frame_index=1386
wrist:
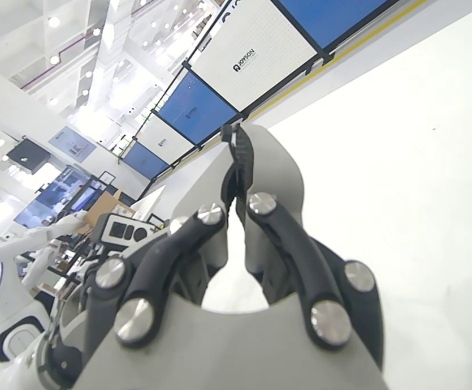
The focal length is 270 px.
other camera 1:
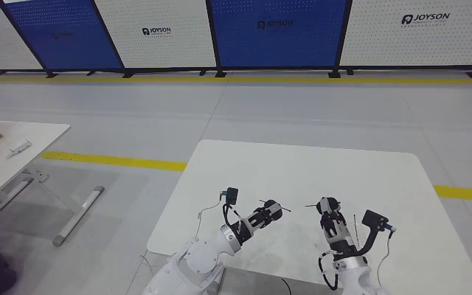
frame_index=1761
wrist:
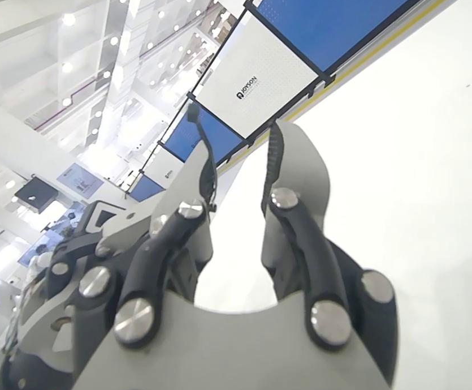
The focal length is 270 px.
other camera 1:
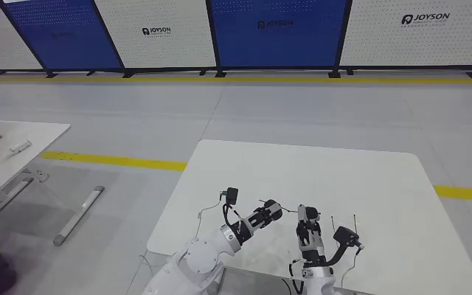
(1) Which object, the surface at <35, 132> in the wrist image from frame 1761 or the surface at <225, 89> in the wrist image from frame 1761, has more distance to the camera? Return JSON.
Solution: {"estimate": "surface at <35, 132> in the wrist image from frame 1761"}
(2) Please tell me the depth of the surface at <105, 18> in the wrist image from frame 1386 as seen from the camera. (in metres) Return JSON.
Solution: {"estimate_m": 6.17}
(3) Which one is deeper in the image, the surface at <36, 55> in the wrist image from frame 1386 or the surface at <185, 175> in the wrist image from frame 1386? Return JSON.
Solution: {"estimate": "surface at <36, 55> in the wrist image from frame 1386"}
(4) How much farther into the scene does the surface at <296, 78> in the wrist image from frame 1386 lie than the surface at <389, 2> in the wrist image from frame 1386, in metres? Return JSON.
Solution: {"estimate_m": 0.79}
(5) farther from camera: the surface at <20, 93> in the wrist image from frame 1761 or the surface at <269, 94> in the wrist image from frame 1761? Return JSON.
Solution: {"estimate": "surface at <20, 93> in the wrist image from frame 1761"}
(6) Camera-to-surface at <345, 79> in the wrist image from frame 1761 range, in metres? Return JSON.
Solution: {"estimate_m": 1.97}
